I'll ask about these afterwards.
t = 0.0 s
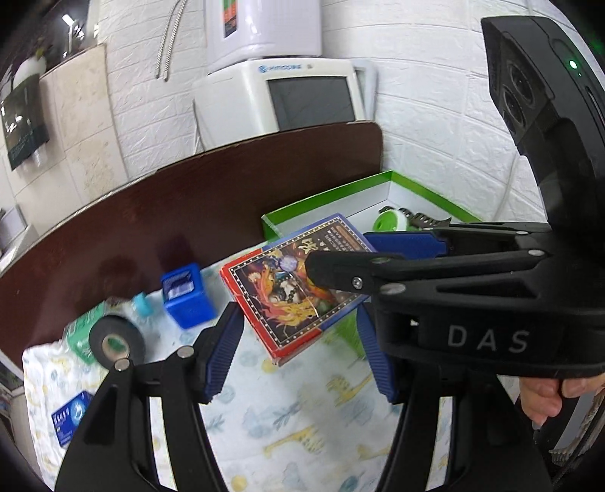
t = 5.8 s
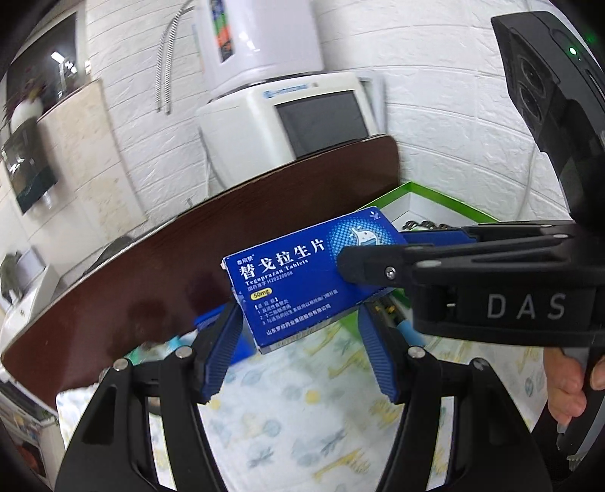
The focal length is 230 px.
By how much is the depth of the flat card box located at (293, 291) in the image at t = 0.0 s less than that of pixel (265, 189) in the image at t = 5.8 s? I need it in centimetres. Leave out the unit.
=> 14.3
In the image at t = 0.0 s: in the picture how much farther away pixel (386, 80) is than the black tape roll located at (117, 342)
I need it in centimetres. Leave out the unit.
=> 13.3
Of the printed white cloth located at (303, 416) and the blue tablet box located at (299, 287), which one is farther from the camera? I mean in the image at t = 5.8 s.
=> printed white cloth
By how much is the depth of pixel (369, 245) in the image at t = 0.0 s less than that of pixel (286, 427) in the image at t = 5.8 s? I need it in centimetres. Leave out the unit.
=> 4.4
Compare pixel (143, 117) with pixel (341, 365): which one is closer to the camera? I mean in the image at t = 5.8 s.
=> pixel (341, 365)
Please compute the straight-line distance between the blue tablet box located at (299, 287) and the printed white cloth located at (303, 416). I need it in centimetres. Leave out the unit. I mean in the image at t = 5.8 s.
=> 17.5
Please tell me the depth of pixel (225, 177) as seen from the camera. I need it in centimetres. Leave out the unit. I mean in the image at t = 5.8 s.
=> 53.6
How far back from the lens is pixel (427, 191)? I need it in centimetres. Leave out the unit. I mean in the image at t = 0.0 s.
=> 35.9
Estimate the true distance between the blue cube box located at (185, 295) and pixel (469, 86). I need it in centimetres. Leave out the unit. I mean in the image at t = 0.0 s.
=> 46.6
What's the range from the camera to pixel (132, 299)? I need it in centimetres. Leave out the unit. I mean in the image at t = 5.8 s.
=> 21.5
